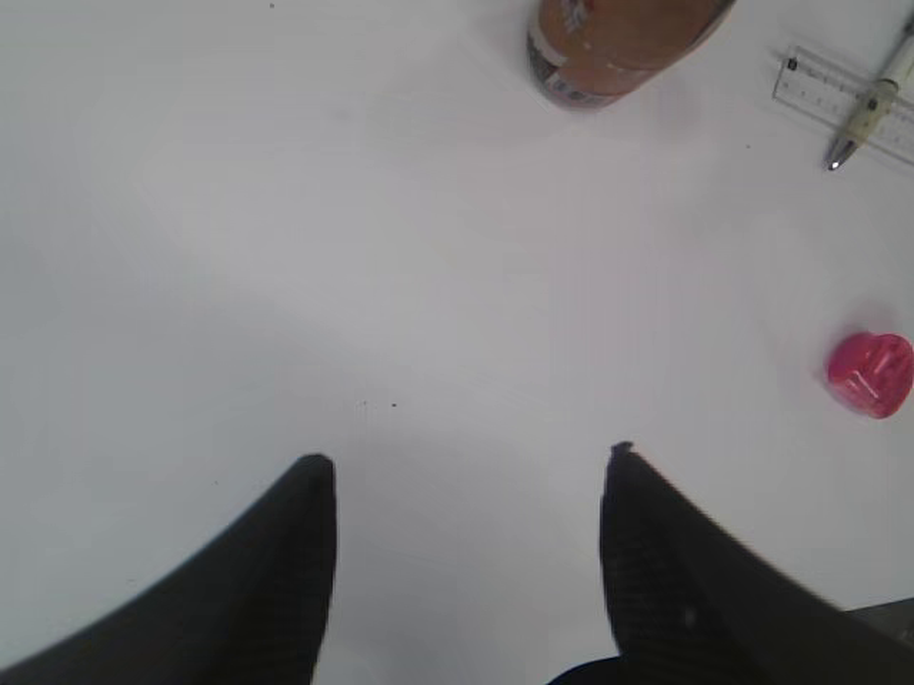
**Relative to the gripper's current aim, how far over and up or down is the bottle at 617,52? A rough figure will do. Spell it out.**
Right six centimetres; up seven centimetres.

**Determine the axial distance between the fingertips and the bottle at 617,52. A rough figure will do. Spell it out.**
Eighteen centimetres.

